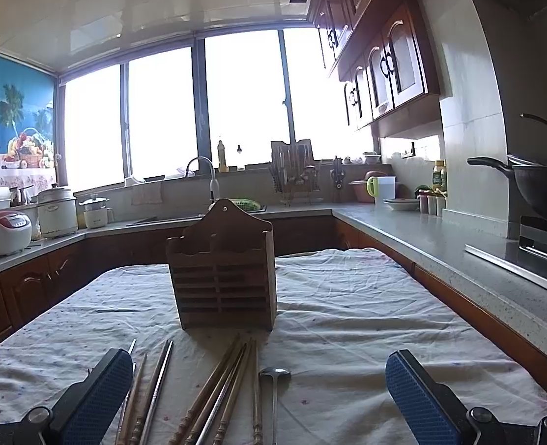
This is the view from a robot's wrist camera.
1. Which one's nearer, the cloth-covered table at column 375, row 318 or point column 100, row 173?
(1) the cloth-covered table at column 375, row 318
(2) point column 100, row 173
1
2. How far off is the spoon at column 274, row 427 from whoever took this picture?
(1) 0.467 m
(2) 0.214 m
2
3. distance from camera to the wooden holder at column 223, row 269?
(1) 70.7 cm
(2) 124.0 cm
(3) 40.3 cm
3
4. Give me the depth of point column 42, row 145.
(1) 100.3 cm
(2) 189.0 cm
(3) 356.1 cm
2
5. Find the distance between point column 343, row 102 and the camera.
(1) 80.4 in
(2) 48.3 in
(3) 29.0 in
1
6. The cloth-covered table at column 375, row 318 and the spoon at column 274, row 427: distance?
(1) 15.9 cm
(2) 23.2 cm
2
